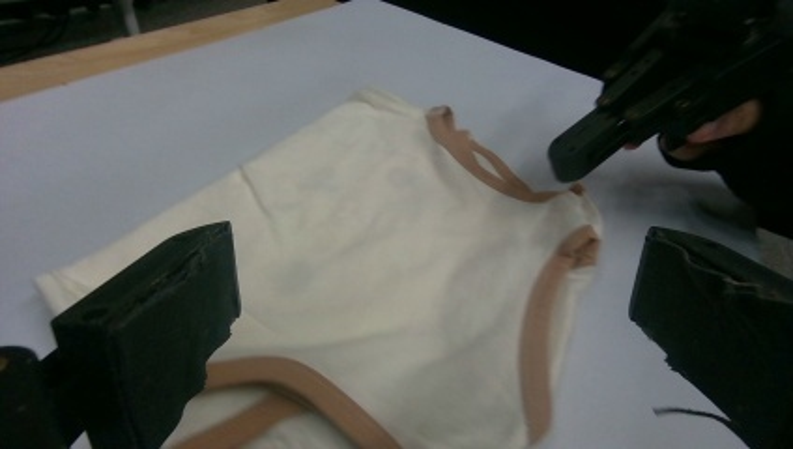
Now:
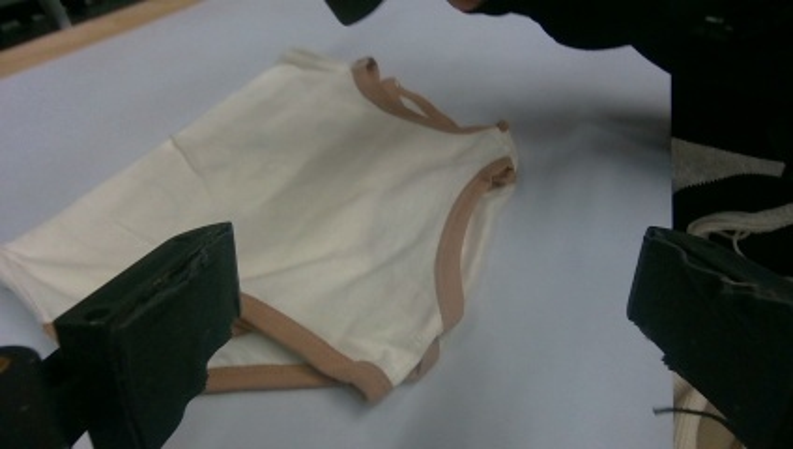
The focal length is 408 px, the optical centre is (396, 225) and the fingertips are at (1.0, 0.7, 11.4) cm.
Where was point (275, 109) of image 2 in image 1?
[347, 150]
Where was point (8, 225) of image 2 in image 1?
[65, 247]
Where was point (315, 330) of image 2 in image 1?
[384, 424]
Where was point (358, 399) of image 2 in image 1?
out of view
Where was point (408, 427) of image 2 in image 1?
out of view
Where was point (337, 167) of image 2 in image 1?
[410, 224]
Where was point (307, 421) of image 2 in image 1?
out of view
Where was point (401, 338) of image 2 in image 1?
[480, 448]
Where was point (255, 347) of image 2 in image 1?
[317, 433]
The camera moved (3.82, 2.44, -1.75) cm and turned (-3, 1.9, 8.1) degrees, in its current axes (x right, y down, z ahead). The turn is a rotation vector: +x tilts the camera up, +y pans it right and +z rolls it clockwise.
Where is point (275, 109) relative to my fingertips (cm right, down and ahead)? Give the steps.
Match in image 1: (347, 150)
Lens distortion: small
Without the rotation = (347, 150) rotated by (3, -1.9, -8.1) degrees = (321, 136)
Parallax in x = 321 - 275 = 46 px
Pixels from centre = 321 - 396 = -75 px
Depth = (focal length * move right - pixels from centre * move ahead) / parallax = (408 * 3.82 - (-75) * (-1.75)) / 46 = (1558.56 - 131.25) / 46 = 1427.31 / 46 = 31.0 cm
Right of the camera = (x - centre x) * depth / focal length = (275 - 396) * 31.0 / 408 = -9.2 cm
Down from the camera = (y - centre y) * depth / focal length = (109 - 225) * 31.0 / 408 = -8.8 cm
Offset = (right, down, depth) - fingertips = (-9.2, -8.8, 31.0) - (1.0, 0.7, 11.4) = (-10.2, -9.5, 19.6) cm
Would the fingertips close on that exact spot? no
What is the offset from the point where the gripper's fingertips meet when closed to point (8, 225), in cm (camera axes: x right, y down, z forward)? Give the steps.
Match in image 1: (65, 247)
Lens distortion: small
Without the rotation = (65, 247) rotated by (3, -1.9, -8.1) degrees = (49, 274)
Parallax in y = 274 - 225 = 49 px
Pixels from centre = 274 - 225 = 49 px
Depth = (focal length * move down - pixels from centre * move ahead) / parallax = (408 * 2.44 - 49 * (-1.75)) / 49 = (995.52 - (-85.75)) / 49 = 1081.27 / 49 = 22.1 cm
Right of the camera ≈ -21.3 cm
Down from the camera ≈ 0.0 cm
Offset = (right, down, depth) - fingertips = (-21.3, 0.0, 22.1) - (1.0, 0.7, 11.4) = (-22.3, -0.7, 10.7) cm
Would the fingertips close on that exact spot? no
